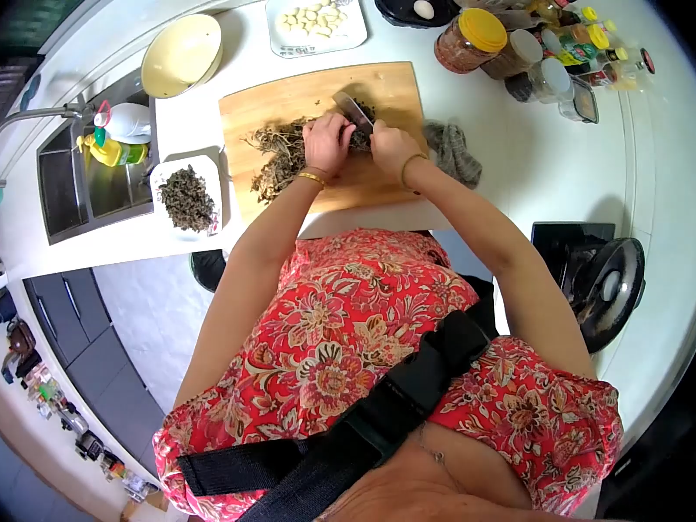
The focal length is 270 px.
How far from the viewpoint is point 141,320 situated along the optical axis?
62.59 inches

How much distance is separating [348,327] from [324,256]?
9.46 inches

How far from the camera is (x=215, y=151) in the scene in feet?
1.608

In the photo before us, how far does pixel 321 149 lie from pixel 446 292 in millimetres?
330

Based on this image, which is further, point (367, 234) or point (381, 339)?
point (367, 234)

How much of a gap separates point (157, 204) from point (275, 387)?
608 millimetres

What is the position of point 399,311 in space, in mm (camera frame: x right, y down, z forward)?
(39, 38, 195)

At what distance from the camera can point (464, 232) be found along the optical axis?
321 millimetres

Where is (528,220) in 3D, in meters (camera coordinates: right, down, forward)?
(0.455, -0.103, 0.559)

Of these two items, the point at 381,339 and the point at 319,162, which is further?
the point at 319,162

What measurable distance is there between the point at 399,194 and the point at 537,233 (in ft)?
1.284

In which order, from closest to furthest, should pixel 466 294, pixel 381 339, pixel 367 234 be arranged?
1. pixel 381 339
2. pixel 466 294
3. pixel 367 234

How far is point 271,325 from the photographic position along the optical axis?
188 mm

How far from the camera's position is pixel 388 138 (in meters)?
0.373

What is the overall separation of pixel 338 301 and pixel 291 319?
38mm

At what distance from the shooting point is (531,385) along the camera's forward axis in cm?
13.1

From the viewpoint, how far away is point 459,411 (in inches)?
5.22

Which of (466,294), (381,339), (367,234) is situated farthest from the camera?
(367,234)

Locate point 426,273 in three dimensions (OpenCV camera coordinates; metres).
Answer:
(0.064, 0.010, 0.213)

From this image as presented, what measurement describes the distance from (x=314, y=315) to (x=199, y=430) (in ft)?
0.398

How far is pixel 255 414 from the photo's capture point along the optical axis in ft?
0.459

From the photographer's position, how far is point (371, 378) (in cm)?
15.9
